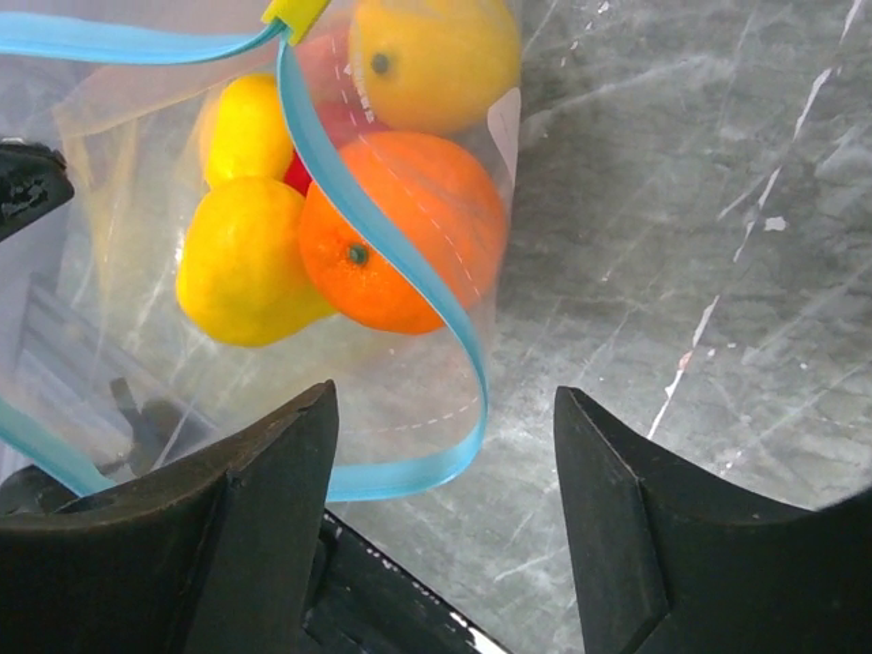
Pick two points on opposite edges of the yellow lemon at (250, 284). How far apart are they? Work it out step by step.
Physical size ≈ 6.6 cm
Endpoints: (223, 185), (266, 344)
Apparent size = √((266 - 223)² + (344 - 185)²) = 165 px
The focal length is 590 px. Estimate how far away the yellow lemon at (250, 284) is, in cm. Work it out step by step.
Distance = focal length · physical size / apparent size = 590 · 6.6 / 165 = 23.6 cm
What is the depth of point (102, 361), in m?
0.491
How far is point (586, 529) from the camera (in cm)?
10.5
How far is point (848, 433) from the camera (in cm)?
23.9
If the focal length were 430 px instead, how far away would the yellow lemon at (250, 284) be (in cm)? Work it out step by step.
Distance = focal length · physical size / apparent size = 430 · 6.6 / 165 = 17.2 cm
